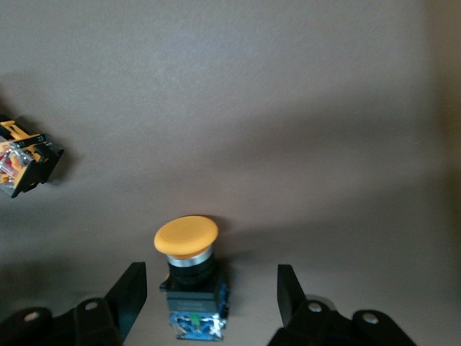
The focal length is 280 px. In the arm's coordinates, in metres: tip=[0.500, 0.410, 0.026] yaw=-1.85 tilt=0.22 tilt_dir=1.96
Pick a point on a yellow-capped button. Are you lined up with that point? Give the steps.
Yellow-capped button: at (189, 269)
Spot straight below the gripper: (217, 267)
Gap right in the picture: about -0.013 m
Gap up in the picture: about 0.006 m
Picture right, in the arm's axes = (cos(yaw), sin(yaw)) = (cos(-1.85), sin(-1.85)) = (-0.276, -0.961)
Picture up, in the arm's axes = (-sin(yaw), cos(yaw)) = (0.961, -0.276)
Move = gap right * picture right + gap up * picture up = -0.013 * (-0.276, -0.961) + 0.006 * (0.961, -0.276) = (0.009, 0.011) m
New position = tip + move = (0.500, 0.410) + (0.009, 0.011) = (0.509, 0.421) m
Distance to move = sqrt(0.009^2 + 0.011^2) = 0.014 m
Lined up (within 0.02 m)? 0.014 < 0.02, so yes
